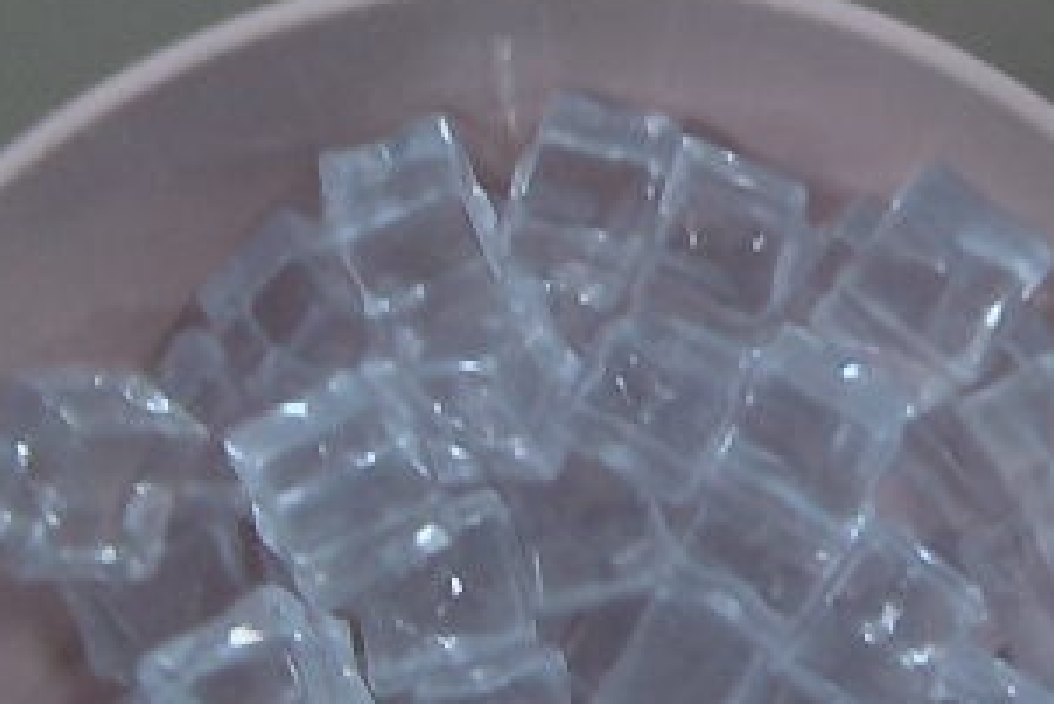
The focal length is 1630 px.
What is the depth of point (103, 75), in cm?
29.5
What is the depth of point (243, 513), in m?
0.222
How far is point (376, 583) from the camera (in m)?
0.225
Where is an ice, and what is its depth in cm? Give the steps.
Location: (85, 464)
Opposite edges: (29, 578), (131, 375)
Span in pixels = sqrt((131 - 29)^2 + (578 - 375)^2) = 227 px
Physical span ≈ 3.0 cm
Distance = focal length * physical span / span in pixels = 1630 * 3.0 / 227 = 21.5 cm
